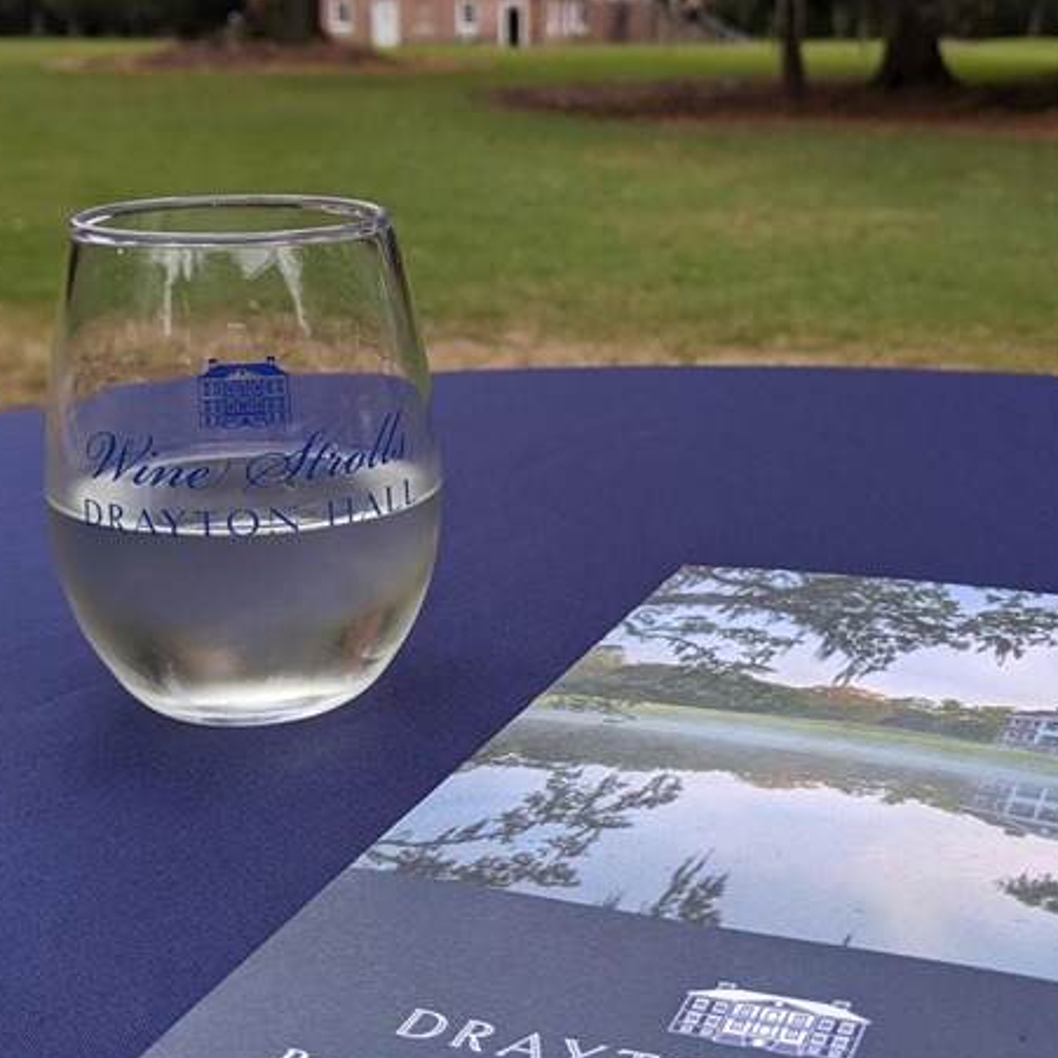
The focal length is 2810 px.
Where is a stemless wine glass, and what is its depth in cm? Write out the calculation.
Location: (242, 453)
Endpoints: (228, 200), (256, 721)
Apparent span = √((256 - 228)² + (721 - 200)²) = 522 px
Physical span ≈ 10.1 cm
Depth = focal length × physical span / apparent span = 2810 × 10.1 / 522 = 54.4 cm
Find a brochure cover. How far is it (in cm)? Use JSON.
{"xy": [864, 972], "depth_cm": 45.6}
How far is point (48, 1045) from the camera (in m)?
0.448
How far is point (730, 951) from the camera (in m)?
0.463
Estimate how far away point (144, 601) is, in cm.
53.9
